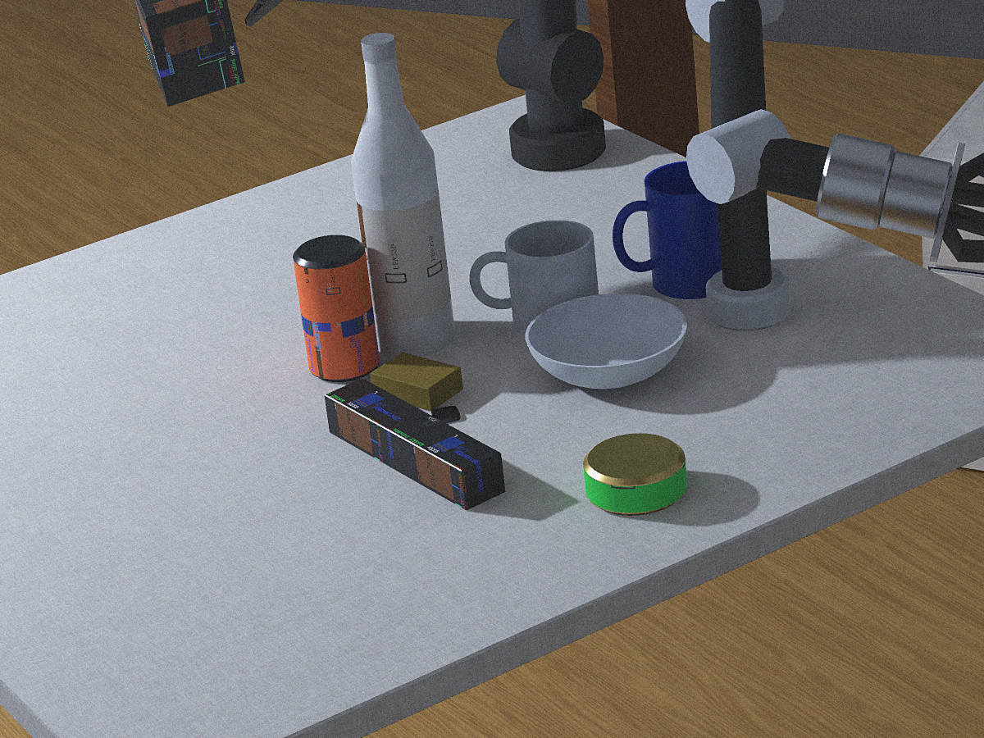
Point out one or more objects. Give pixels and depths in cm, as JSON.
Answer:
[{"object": "can", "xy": [336, 307], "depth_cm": 260.0}]

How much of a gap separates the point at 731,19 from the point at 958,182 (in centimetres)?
28.3

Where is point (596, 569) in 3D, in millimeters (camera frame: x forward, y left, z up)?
(2304, -84, -161)

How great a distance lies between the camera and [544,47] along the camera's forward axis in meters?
2.970

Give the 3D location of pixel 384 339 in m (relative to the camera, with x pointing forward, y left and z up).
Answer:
(2.672, 0.099, 0.028)

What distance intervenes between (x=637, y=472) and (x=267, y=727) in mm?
403

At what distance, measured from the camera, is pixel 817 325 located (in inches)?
104.11

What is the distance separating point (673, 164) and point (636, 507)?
48.8 cm

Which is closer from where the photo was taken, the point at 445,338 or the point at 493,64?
the point at 445,338

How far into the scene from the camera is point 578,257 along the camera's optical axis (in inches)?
104.15

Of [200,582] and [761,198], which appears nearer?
[200,582]

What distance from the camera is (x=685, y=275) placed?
106.64 inches

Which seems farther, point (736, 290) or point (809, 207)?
point (809, 207)

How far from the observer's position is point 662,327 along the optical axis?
262.2 centimetres

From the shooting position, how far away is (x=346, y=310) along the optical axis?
8.542 feet

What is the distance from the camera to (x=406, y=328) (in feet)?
8.712

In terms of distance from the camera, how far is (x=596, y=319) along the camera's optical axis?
2650 millimetres

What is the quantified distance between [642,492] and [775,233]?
0.550m
